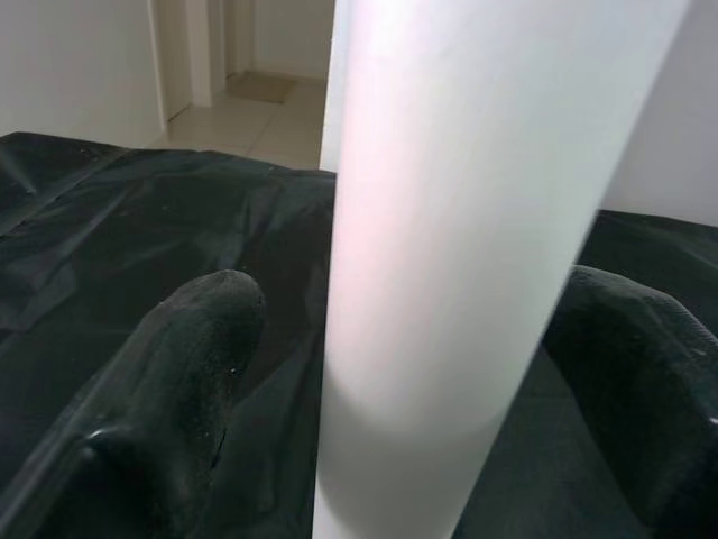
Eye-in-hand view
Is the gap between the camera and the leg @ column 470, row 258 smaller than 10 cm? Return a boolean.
True
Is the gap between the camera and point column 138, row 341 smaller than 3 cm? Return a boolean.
False
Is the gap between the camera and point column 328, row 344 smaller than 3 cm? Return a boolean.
False
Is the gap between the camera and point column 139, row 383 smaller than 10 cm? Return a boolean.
True
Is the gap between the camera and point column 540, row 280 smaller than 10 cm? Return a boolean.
True
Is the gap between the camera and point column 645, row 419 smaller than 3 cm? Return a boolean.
False
